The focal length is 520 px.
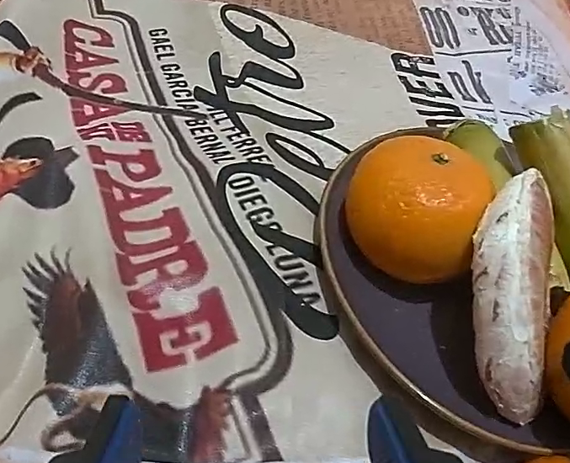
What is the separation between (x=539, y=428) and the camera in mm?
175

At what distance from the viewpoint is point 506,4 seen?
0.463 meters

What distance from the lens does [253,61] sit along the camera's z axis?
0.351 metres

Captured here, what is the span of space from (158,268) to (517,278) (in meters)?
0.139

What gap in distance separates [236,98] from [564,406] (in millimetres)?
257

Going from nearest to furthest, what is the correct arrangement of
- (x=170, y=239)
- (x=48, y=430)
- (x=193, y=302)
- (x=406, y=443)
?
(x=406, y=443) → (x=48, y=430) → (x=193, y=302) → (x=170, y=239)

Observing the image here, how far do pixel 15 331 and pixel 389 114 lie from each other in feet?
0.896

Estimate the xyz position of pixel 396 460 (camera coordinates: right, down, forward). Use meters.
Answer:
(0.022, 0.043, 0.091)

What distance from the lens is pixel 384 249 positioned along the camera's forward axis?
20.5cm

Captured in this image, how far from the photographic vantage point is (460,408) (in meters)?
0.179

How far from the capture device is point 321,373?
193 mm

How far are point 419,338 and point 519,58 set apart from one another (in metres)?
0.336

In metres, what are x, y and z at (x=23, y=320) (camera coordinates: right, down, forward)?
(-0.100, 0.033, 0.178)

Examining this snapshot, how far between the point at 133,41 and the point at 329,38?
0.154 meters

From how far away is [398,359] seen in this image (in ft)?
0.616

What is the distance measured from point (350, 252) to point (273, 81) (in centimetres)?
17.0

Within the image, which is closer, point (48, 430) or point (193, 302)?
point (48, 430)

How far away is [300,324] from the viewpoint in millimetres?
204

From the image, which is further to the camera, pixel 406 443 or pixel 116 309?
pixel 116 309

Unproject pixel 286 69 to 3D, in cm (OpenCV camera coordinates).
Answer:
(0.2, -11.6, 35.9)

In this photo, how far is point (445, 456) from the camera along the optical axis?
0.291 ft

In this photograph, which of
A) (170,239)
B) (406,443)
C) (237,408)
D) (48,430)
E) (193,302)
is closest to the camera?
(406,443)

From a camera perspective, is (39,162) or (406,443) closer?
(406,443)
